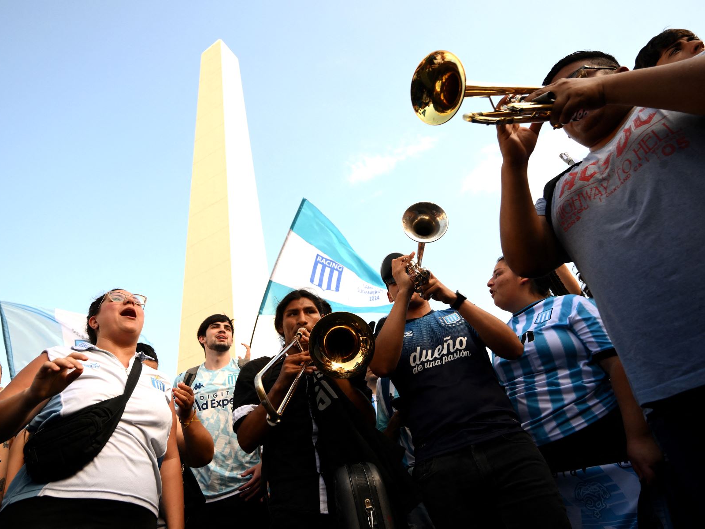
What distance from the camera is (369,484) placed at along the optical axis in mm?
2407

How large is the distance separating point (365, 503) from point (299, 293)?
149cm

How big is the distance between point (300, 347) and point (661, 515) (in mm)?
1842

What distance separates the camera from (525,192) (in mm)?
2023

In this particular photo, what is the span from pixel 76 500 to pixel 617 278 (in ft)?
7.13

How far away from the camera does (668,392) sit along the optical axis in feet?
4.80

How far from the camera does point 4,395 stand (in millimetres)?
2293

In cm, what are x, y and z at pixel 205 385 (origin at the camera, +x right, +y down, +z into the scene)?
(-116, 95, 418)

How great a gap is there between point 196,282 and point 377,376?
27.6 feet

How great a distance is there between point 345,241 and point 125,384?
240 inches

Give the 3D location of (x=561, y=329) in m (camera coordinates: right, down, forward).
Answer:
(1.18, 0.36, 3.02)

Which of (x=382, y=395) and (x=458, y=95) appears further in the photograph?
(x=382, y=395)

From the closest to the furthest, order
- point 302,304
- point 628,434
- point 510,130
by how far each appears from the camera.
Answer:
1. point 510,130
2. point 628,434
3. point 302,304

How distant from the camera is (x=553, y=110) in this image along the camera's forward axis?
1.66 metres

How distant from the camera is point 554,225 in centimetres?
203

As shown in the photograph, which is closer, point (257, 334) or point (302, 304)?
point (302, 304)

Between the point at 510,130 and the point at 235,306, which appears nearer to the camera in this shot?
the point at 510,130

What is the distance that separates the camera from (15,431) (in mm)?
2265

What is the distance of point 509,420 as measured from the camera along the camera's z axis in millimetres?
2625

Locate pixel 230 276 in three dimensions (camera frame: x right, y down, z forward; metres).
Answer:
(-2.32, 0.22, 10.14)

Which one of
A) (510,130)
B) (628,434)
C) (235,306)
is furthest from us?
(235,306)

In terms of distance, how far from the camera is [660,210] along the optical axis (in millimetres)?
1564

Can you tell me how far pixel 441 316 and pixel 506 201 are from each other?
132 centimetres
